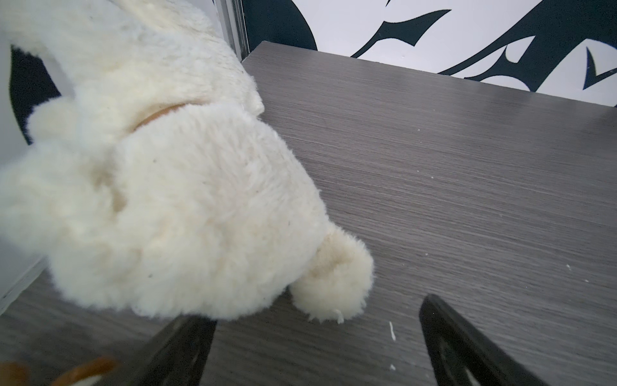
Q1. In this image, is the plush toy located at (150, 174) over 15cm away from the camera?
A1. No.

Q2. What depth would a depth sensor at the camera report for the surface at (64, 227)?
A2. Around 6.7cm.

Q3. How far away does the surface at (391, 282) sit from the point where this was shot?
A3. Around 16.2cm.

